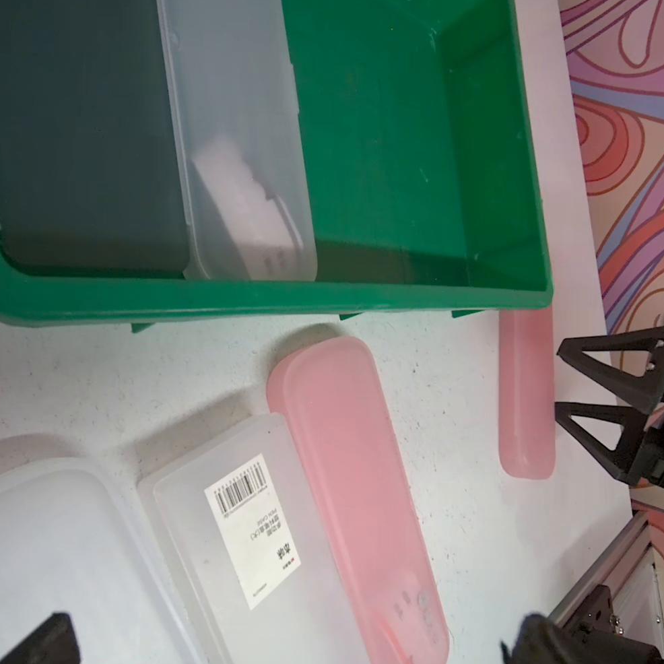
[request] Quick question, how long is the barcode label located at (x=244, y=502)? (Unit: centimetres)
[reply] 5.5
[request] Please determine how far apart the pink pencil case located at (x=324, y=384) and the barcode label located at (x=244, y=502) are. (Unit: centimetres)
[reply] 8.0
